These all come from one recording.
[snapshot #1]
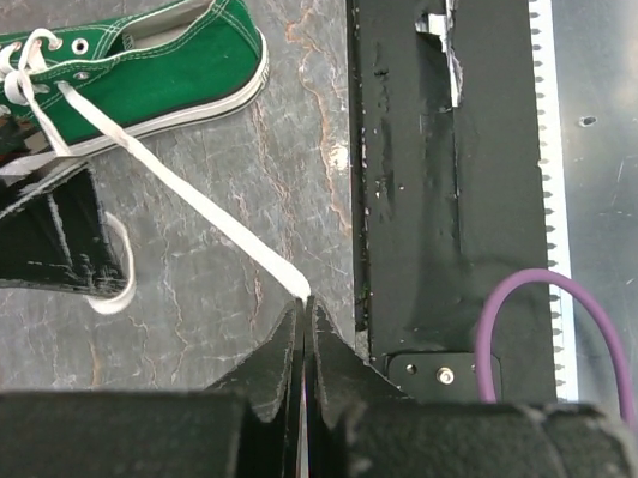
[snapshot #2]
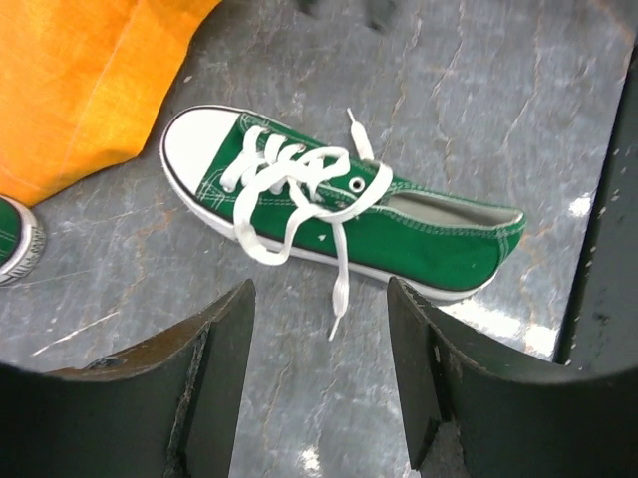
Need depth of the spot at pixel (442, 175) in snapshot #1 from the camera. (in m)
About 0.310 m

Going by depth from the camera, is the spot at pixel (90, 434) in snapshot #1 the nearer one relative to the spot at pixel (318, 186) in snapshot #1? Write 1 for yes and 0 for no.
1

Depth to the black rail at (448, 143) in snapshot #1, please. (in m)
About 0.311 m

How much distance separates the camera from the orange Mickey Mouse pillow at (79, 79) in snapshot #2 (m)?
About 0.284 m

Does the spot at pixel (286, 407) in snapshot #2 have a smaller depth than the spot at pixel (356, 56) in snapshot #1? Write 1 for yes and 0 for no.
1

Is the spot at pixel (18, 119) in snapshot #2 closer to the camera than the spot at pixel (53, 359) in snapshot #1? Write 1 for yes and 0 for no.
1

